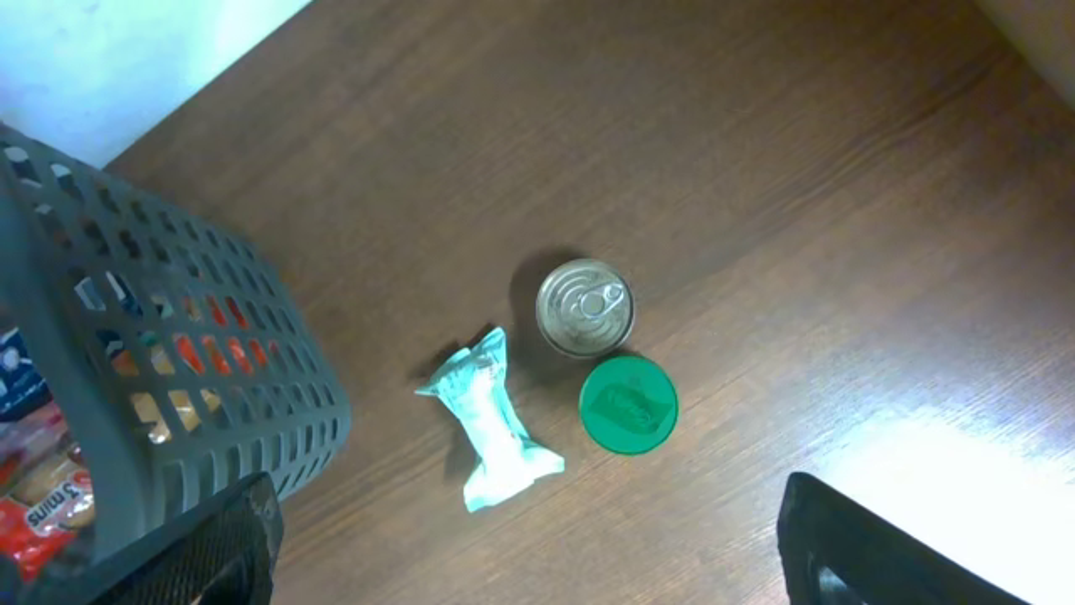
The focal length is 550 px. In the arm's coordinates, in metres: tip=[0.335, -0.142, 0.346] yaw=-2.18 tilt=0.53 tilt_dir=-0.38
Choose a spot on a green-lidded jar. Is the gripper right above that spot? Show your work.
Green-lidded jar: at (629, 404)
Where the gripper would land: (589, 387)
Error right in the image ≈ 0.026 m
Error up in the image ≈ -0.010 m
Image right, in the arm's axes = (cos(yaw), sin(yaw)) = (cos(-2.18), sin(-2.18)) = (-0.572, -0.820)
Image up, in the arm's axes = (-sin(yaw), cos(yaw)) = (0.820, -0.572)
Move = error right * image right + error up * image up = 0.026 * (-0.572, -0.820) + (-0.010) * (0.820, -0.572) = (-0.023, -0.016) m
New position = tip + move = (0.335, -0.142) + (-0.023, -0.016) = (0.312, -0.158) m
Length of the move = sqrt((-0.023)^2 + (-0.016)^2) = 0.028 m
Lined up (within 0.02 m)? 0.028 >= 0.02, so no
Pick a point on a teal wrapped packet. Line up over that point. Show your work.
Teal wrapped packet: at (491, 420)
Where the gripper would land: (589, 387)
Error right in the image ≈ -0.076 m
Error up in the image ≈ -0.029 m
Image right, in the arm's axes = (cos(yaw), sin(yaw)) = (cos(-2.18), sin(-2.18)) = (-0.572, -0.820)
Image up, in the arm's axes = (-sin(yaw), cos(yaw)) = (0.820, -0.572)
Move = error right * image right + error up * image up = -0.076 * (-0.572, -0.820) + (-0.029) * (0.820, -0.572) = (0.020, 0.079) m
New position = tip + move = (0.335, -0.142) + (0.020, 0.079) = (0.355, -0.063) m
Length of the move = sqrt(0.020^2 + 0.079^2) = 0.081 m
Lined up before moving (within 0.02 m)? 0.081 >= 0.02, so no
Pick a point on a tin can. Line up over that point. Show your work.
Tin can: at (583, 308)
Where the gripper would land: (589, 387)
Error right in the image ≈ -0.006 m
Error up in the image ≈ 0.057 m
Image right, in the arm's axes = (cos(yaw), sin(yaw)) = (cos(-2.18), sin(-2.18)) = (-0.572, -0.820)
Image up, in the arm's axes = (-sin(yaw), cos(yaw)) = (0.820, -0.572)
Move = error right * image right + error up * image up = -0.006 * (-0.572, -0.820) + 0.057 * (0.820, -0.572) = (0.050, -0.028) m
New position = tip + move = (0.335, -0.142) + (0.050, -0.028) = (0.385, -0.170) m
Length of the move = sqrt(0.050^2 + (-0.028)^2) = 0.057 m
Lined up before moving (within 0.02 m)? 0.057 >= 0.02, so no
